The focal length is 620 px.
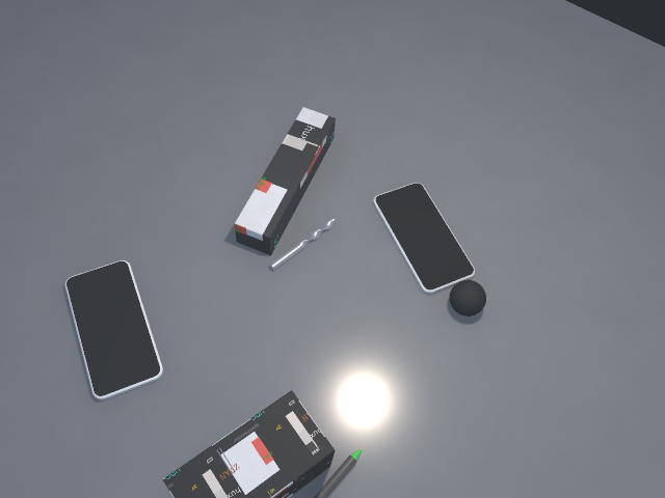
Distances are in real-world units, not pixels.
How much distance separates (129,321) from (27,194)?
0.220 metres

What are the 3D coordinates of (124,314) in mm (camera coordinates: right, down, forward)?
(-222, 70, 664)

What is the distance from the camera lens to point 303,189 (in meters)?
0.753

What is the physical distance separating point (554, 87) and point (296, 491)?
64.4cm

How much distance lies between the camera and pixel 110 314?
0.663 m

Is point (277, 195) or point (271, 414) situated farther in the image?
point (277, 195)

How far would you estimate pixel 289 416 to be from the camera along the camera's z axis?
0.554 meters

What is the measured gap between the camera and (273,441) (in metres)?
0.542

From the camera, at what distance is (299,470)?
0.532 metres

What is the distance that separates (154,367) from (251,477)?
175mm

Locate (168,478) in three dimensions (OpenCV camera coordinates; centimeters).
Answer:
(-13.7, 19.3, 52.2)

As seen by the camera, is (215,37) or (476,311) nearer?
(476,311)

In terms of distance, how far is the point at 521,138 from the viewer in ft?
2.718

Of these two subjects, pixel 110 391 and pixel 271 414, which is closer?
pixel 271 414

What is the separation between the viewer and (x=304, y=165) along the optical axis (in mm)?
735

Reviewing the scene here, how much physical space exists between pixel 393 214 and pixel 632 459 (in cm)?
36.3

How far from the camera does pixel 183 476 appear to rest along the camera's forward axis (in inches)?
20.63
